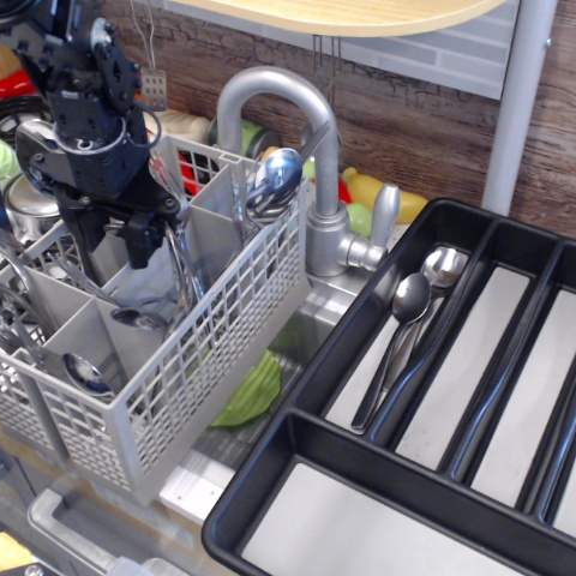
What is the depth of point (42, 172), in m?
0.46
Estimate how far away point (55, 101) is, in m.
0.39
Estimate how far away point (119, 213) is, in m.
0.47
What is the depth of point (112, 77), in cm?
37.8
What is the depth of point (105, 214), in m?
0.47
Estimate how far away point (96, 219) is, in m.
0.50
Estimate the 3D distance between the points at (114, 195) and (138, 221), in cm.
2.3
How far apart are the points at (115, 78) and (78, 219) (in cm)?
12.4
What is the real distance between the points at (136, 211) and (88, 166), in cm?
4.3
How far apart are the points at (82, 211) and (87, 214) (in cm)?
0.7
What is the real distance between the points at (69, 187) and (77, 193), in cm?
0.8
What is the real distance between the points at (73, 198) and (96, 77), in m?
0.10
